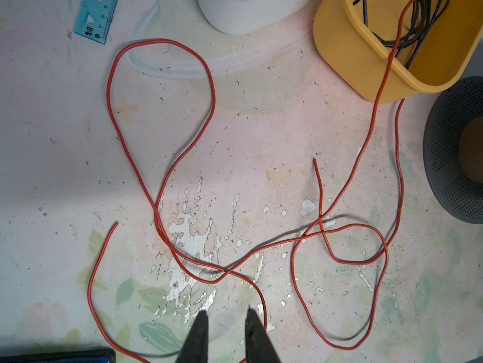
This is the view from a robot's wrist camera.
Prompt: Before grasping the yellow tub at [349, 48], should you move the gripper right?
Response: Yes.

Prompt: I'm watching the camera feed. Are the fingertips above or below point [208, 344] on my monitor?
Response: Above.

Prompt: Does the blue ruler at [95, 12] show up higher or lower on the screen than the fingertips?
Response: Higher.

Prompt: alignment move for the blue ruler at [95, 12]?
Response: 12.9 centimeters left, then 15.1 centimeters up.

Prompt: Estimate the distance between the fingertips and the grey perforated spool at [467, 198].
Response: 40.9 centimeters.

